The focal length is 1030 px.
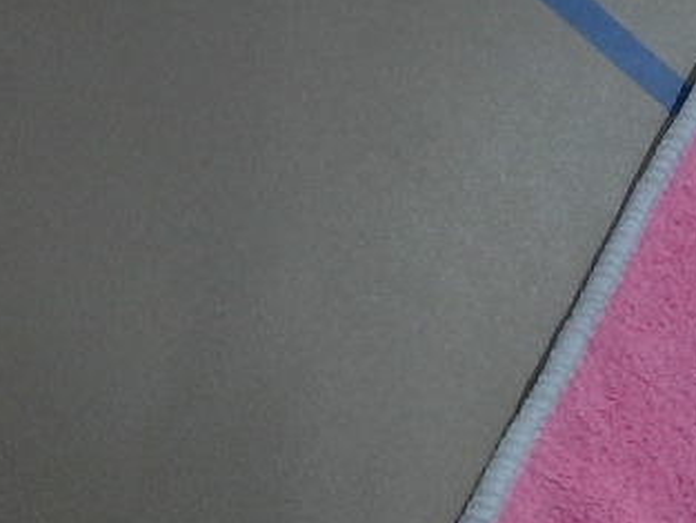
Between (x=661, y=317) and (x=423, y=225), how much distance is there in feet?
0.200

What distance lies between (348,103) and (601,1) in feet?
0.247

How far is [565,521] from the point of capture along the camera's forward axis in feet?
0.674

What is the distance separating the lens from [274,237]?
7.74 inches

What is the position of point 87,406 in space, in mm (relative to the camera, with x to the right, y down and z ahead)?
(-44, 24, 175)

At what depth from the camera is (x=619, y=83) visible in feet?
0.795

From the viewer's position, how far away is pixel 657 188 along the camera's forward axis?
0.238m

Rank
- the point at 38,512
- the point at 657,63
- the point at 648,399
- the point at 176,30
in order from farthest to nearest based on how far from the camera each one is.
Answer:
the point at 657,63 → the point at 648,399 → the point at 176,30 → the point at 38,512

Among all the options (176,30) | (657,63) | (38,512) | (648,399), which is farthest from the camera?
(657,63)

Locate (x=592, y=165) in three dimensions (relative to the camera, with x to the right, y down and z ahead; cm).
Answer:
(5.5, -2.1, 23.3)

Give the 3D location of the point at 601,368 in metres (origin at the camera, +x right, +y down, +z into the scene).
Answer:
(0.055, 0.023, 0.219)

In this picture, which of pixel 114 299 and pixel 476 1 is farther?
pixel 476 1

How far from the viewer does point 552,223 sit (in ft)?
0.737

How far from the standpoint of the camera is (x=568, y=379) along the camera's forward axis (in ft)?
0.707

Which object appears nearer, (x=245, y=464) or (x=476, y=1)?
(x=245, y=464)

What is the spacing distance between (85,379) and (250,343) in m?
0.030

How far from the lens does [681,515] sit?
21.7 cm

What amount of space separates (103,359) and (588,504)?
10.2cm

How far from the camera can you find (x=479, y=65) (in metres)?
0.226

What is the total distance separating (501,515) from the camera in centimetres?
20.1

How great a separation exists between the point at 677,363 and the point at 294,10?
0.112 meters

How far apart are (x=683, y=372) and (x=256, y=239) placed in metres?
0.102
